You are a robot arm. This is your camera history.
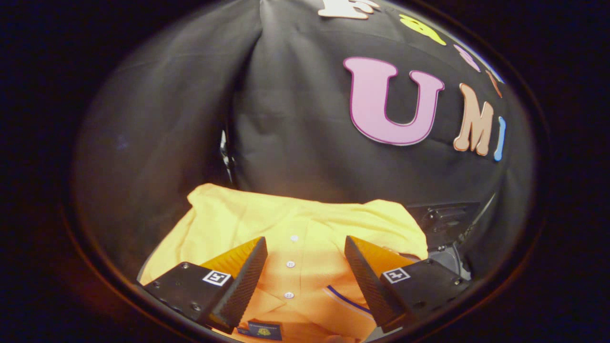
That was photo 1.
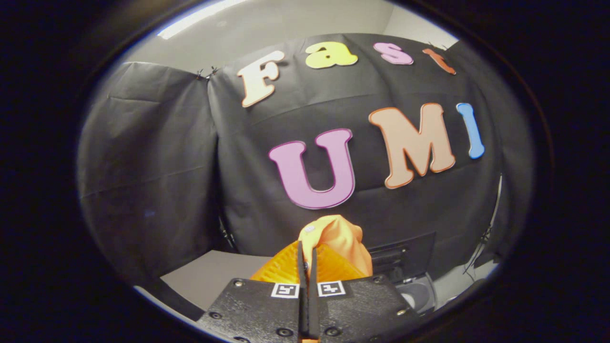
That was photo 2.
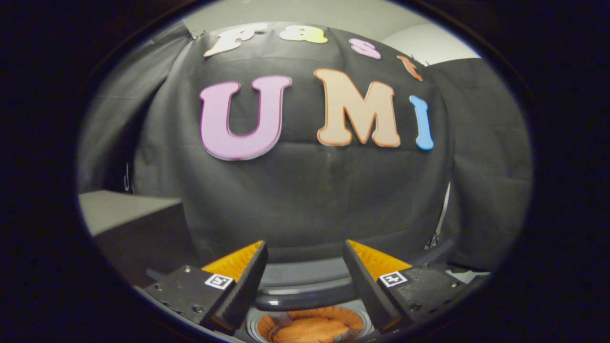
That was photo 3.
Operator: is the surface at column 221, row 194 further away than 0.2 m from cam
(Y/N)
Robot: Y
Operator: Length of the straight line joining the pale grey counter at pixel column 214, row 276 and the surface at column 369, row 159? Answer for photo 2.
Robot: 0.626 m
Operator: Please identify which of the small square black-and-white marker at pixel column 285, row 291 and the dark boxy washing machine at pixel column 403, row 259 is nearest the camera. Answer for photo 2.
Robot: the small square black-and-white marker
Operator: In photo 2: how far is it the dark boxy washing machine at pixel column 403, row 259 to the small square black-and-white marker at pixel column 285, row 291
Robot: 0.419 m
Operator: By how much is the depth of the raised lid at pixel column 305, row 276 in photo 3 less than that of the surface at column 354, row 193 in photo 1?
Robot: 0.247 m
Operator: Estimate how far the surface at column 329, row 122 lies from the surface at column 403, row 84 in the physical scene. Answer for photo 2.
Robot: 0.361 m
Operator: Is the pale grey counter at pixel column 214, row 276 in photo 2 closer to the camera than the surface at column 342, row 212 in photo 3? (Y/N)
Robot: Y
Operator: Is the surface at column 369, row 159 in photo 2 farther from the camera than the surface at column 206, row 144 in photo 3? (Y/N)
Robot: Y
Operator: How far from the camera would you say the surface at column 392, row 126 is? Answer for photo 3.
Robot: 0.471 m
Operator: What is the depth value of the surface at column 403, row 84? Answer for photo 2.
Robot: 0.407 m
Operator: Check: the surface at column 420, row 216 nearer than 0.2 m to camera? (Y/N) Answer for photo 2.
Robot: N
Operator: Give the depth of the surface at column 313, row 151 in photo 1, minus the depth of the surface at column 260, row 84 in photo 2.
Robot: -0.083 m
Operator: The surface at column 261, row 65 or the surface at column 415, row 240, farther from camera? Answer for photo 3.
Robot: the surface at column 415, row 240
